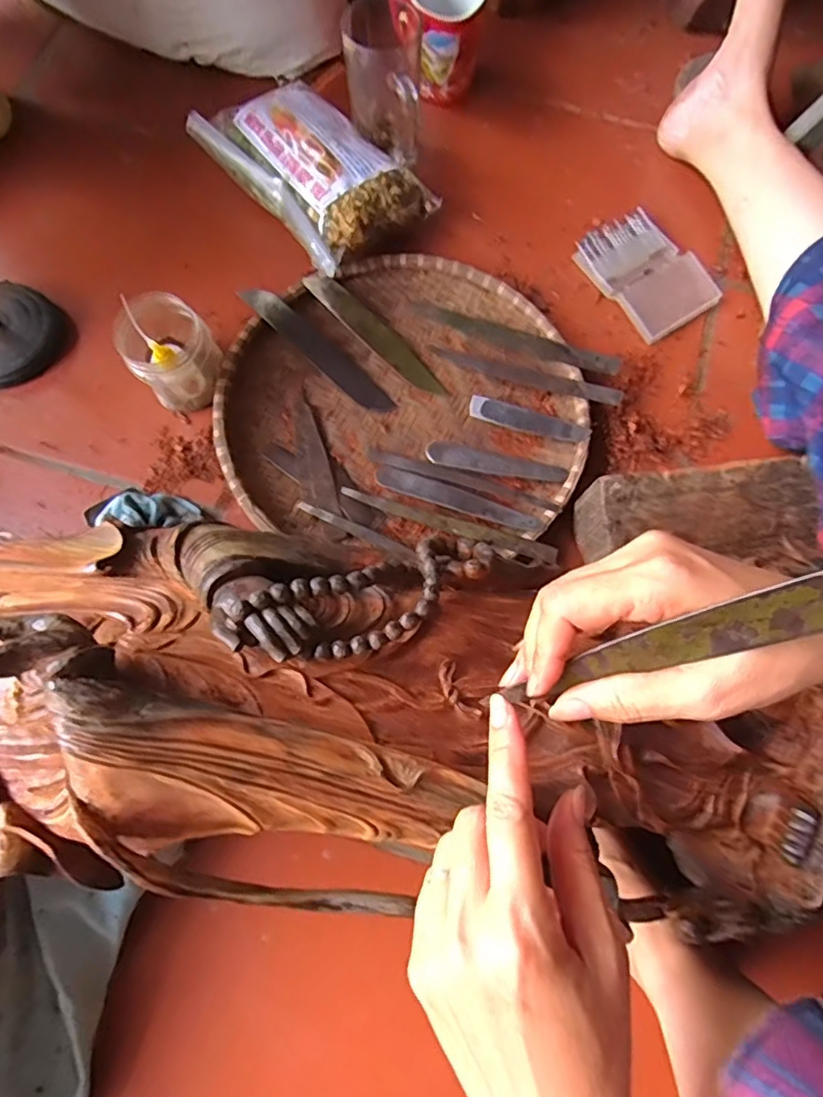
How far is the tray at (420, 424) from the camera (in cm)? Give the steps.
Endpoints: (213, 408), (590, 411)
Real size ≈ 35.9 cm
Size in the image = √((590 - 213)² + (411 - 408)²) = 377 px
Focal length ≈ 580 px
Depth = focal length · real size / size in the image = 580 · 35.9 / 377 = 55.2 cm
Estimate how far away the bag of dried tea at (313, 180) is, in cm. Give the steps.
Endpoints: (191, 111), (339, 266)
Real size ≈ 22.3 cm
Size in the image = √((339 - 191)² + (266 - 111)²) = 214 px
Depth = focal length · real size / size in the image = 580 · 22.3 / 214 = 60.4 cm
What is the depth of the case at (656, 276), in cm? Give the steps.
Endpoints: (600, 224), (689, 323)
Real size ≈ 13.9 cm
Size in the image = √((689 - 600)² + (323 - 224)²) = 133 px
Depth = focal length · real size / size in the image = 580 · 13.9 / 133 = 60.6 cm
